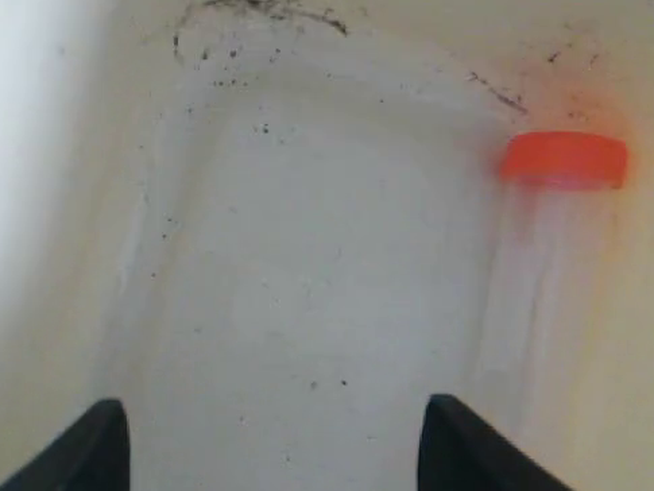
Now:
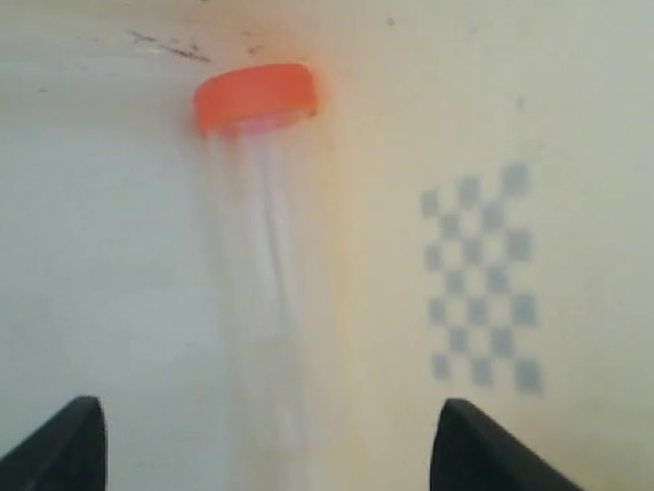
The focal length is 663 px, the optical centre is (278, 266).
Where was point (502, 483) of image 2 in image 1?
on the gripper
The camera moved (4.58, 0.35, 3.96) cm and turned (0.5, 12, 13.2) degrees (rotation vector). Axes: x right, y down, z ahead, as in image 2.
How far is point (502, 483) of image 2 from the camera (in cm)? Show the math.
Match in image 1: it moves with the camera, so can't triangulate
Depth by eye ≈ 9.0 cm
